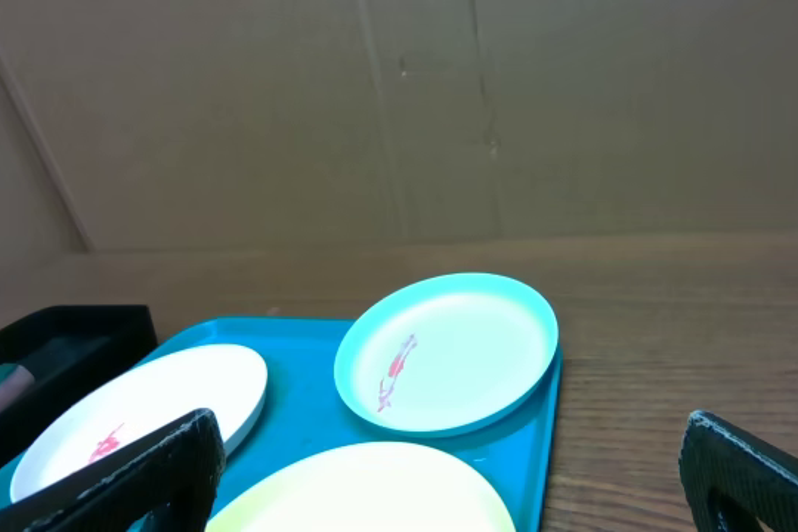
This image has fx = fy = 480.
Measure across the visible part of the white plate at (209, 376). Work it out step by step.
Real span ~ 18.4 cm
Opposite edges: (35, 440), (265, 388)
Apparent span = sqrt((265 - 35)**2 + (440 - 388)**2) = 236 px
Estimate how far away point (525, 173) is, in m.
0.607
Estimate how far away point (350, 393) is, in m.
0.376
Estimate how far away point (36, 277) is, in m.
0.851
